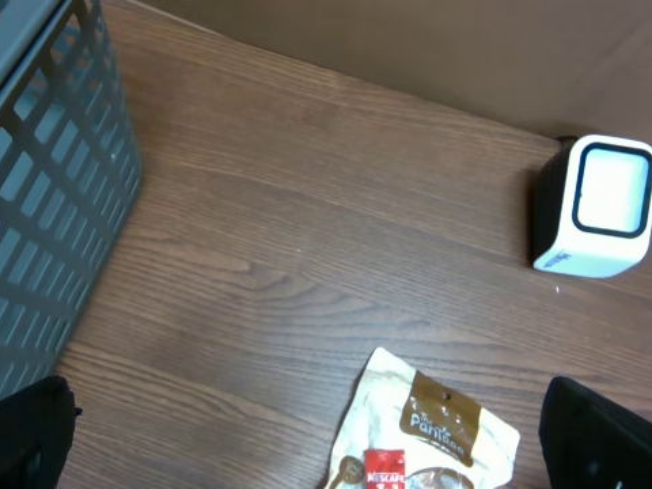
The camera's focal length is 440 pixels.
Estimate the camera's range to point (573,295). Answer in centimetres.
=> I'd say 47.2 centimetres.
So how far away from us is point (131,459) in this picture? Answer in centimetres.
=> Maybe 36.9 centimetres.
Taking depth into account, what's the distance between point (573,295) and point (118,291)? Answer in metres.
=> They're about 0.460 metres apart.
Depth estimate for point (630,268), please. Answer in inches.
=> About 19.3 inches.
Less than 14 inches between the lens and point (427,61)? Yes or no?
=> No
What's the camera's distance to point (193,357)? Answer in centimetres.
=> Close to 40.1 centimetres.
